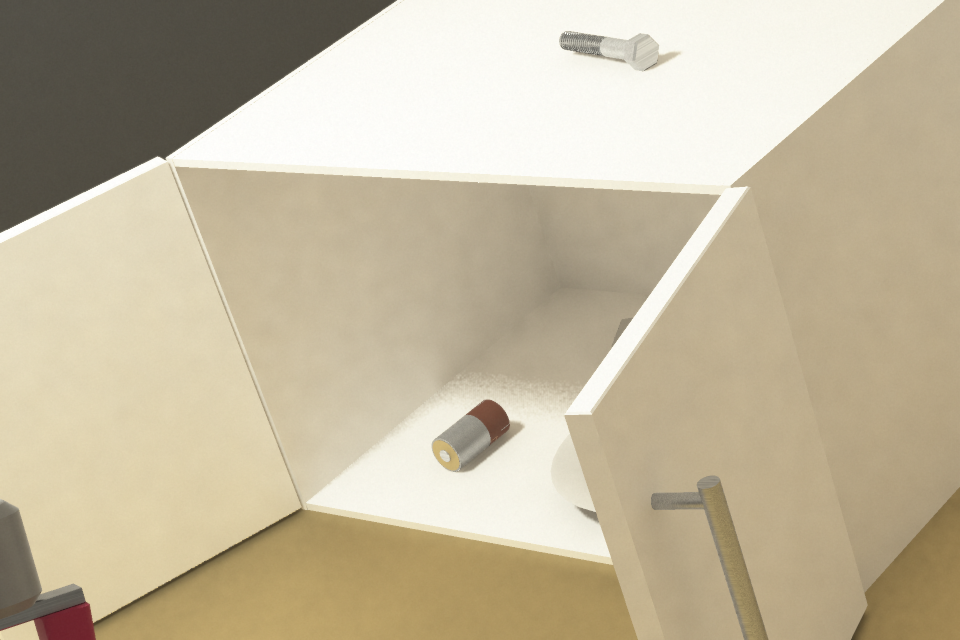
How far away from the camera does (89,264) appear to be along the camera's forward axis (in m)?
1.563

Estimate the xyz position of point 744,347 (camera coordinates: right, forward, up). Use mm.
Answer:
(132, 1257, -14)

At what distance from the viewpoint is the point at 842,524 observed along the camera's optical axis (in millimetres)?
1357

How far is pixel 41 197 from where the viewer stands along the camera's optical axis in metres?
2.161

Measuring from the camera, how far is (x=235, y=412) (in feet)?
5.373

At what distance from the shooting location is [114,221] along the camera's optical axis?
1.563 meters

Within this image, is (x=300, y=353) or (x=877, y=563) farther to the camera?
(x=300, y=353)

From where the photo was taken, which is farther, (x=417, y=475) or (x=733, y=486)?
(x=417, y=475)

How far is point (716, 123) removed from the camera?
4.453ft

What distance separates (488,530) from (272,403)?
0.178 meters

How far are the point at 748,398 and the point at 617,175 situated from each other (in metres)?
0.152

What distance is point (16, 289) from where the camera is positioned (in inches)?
60.76

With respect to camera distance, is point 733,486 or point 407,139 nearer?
point 733,486

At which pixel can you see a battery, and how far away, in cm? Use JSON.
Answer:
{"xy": [470, 435], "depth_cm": 164.8}

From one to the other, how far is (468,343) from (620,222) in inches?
5.42

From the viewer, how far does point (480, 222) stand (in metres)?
1.785

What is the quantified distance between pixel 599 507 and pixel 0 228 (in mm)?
1134

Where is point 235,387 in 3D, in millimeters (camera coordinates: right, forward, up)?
(-159, 1633, -44)
